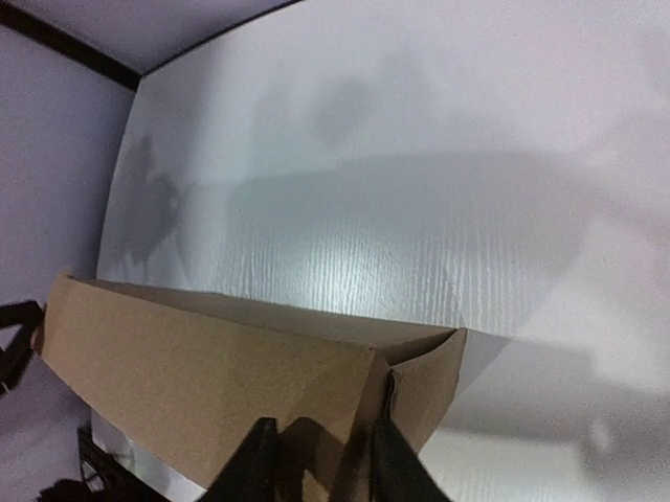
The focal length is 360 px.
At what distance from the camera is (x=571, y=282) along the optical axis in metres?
0.22

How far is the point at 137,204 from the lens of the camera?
49.5 cm

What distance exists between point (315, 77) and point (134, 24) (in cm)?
39.9

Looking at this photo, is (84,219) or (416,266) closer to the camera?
(416,266)

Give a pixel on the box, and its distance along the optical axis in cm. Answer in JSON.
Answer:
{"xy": [209, 387], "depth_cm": 11.5}

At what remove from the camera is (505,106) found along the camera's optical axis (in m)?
0.26

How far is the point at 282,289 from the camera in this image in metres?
0.34

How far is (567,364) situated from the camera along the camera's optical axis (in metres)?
0.21

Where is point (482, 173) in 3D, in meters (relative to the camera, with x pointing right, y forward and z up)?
(0.126, 0.265, 0.063)

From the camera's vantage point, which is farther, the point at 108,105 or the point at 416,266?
the point at 108,105

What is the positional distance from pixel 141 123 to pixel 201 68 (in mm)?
153

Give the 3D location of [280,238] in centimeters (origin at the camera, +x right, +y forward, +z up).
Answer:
(-4.4, 34.8, 1.2)

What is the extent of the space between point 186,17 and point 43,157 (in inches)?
13.82

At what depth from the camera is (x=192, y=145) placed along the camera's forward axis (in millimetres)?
450

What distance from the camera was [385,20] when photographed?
335 mm

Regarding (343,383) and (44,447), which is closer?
(343,383)

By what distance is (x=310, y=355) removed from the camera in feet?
0.34

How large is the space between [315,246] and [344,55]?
21.2 centimetres
